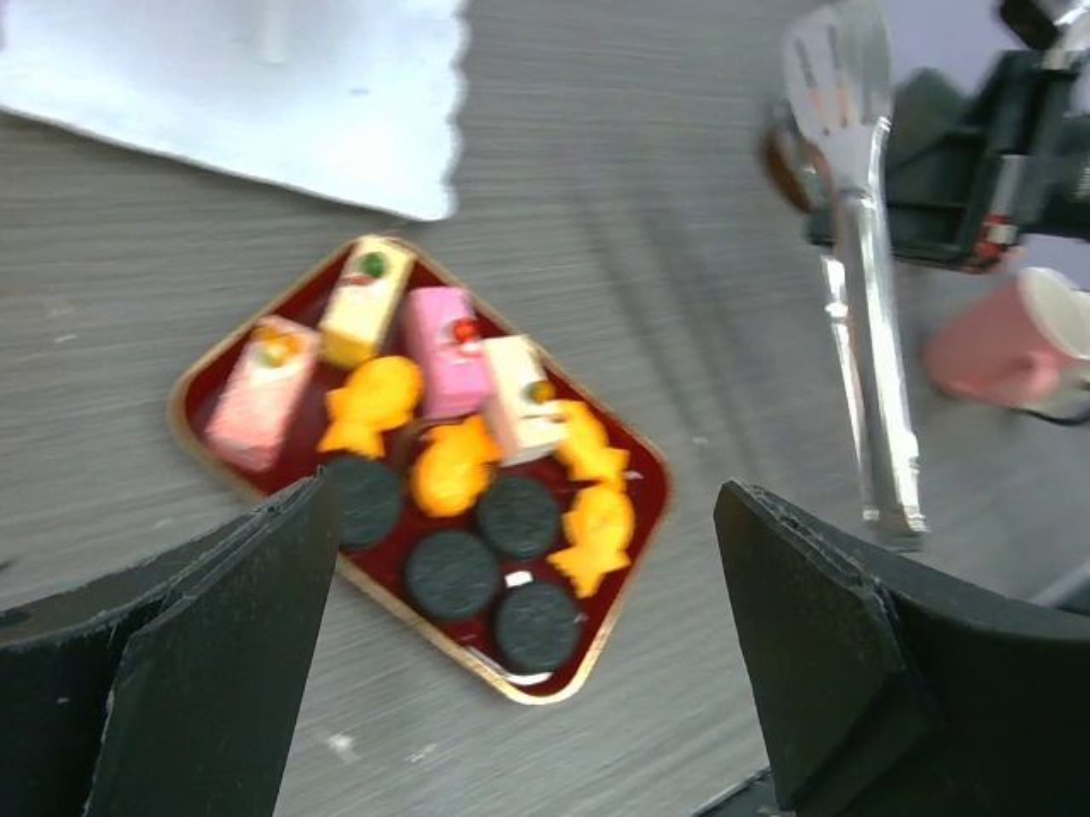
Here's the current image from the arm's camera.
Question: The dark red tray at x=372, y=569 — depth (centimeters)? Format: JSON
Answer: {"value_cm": 32.1}

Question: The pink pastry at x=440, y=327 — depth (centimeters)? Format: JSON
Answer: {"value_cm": 35.3}

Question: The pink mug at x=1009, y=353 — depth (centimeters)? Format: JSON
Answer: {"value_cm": 52.0}

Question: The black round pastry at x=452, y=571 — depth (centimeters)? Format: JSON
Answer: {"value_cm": 32.7}

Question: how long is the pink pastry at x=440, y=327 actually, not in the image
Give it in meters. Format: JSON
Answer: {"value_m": 0.070}

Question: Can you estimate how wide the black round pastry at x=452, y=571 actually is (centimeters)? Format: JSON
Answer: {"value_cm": 4.5}

